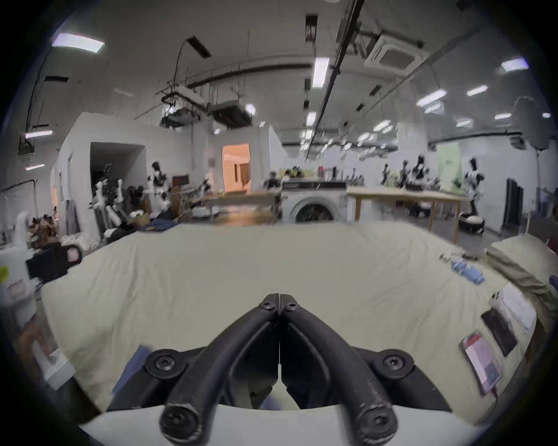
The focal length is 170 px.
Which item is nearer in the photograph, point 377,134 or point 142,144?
point 142,144

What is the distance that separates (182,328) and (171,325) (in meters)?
0.030

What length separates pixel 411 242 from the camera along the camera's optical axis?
0.612 meters

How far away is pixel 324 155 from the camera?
7.765 metres

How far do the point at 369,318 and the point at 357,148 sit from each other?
862.7cm

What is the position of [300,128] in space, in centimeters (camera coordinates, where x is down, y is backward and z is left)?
(-500.0, -780.9, -116.8)

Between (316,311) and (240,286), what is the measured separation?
215mm

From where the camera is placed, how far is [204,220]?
3.719 metres

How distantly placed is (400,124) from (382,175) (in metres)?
2.349

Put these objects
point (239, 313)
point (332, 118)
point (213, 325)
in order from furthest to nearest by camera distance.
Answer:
1. point (332, 118)
2. point (239, 313)
3. point (213, 325)

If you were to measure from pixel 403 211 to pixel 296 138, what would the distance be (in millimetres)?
6528

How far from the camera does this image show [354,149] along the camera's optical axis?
7099 mm

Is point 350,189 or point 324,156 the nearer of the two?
point 350,189

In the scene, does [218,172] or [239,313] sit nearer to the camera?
[239,313]

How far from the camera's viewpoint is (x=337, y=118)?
7.503 m

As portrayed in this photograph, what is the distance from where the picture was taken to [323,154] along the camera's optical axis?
7755 millimetres

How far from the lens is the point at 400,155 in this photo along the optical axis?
16.757 ft

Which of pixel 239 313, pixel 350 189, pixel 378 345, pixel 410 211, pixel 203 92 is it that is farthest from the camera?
pixel 203 92

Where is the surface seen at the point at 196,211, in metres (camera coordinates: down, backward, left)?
(-0.289, -3.722, 2.023)

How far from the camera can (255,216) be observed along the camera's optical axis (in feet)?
6.515

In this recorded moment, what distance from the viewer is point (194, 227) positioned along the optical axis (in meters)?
1.038

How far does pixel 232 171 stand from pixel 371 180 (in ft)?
21.549

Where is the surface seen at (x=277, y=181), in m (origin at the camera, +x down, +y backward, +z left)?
(-0.722, -2.819, 0.031)
